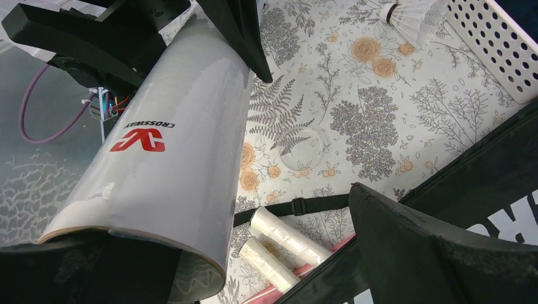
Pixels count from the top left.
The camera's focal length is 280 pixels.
[request] What width must the gripper clear to close on the white shuttlecock tube seen at [266, 223] (inches)? Round it. Format: JSON
[reply] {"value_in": 1}
[request] Measure longest side of the white shuttlecock tube seen at [266, 223]. (in inches) Round it. Format: JSON
[reply] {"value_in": 4}
[request] camera to the pink bag distance pls
(in inches) Round it. Format: JSON
[reply] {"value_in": 14}
